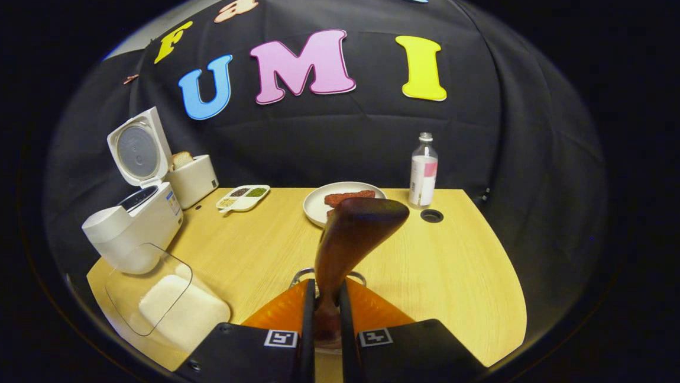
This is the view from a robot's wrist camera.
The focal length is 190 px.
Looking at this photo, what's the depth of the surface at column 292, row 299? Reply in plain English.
In this image, the depth of the surface at column 292, row 299 is roughly 0.102 m.

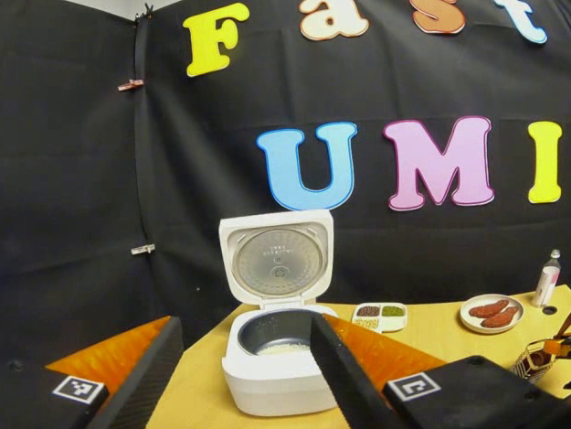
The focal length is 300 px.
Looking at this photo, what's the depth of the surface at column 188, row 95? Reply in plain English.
In this image, the depth of the surface at column 188, row 95 is roughly 0.971 m.

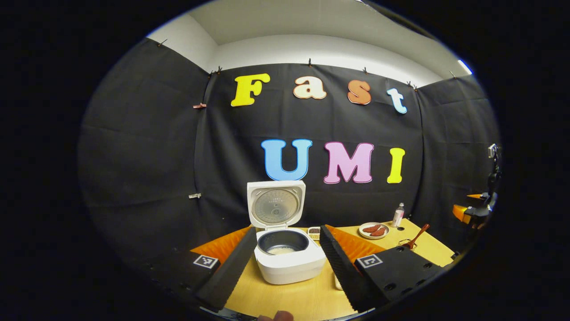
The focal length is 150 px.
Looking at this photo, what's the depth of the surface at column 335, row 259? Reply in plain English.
In this image, the depth of the surface at column 335, row 259 is roughly 0.083 m.

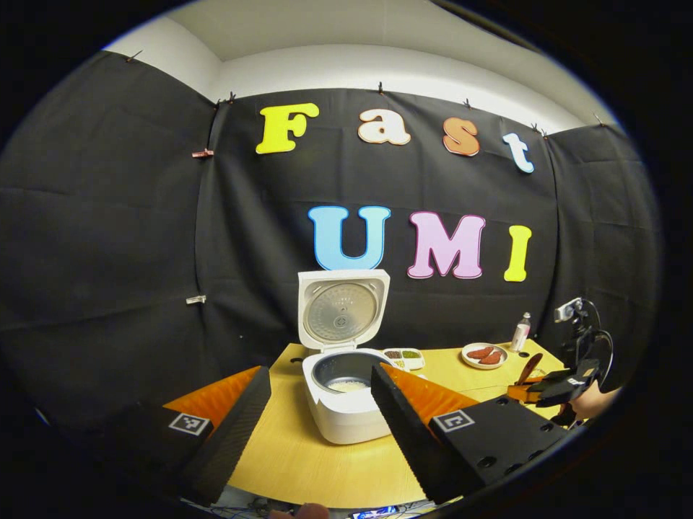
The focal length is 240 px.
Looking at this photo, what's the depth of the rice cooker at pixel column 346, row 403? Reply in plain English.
In this image, the depth of the rice cooker at pixel column 346, row 403 is roughly 0.338 m.

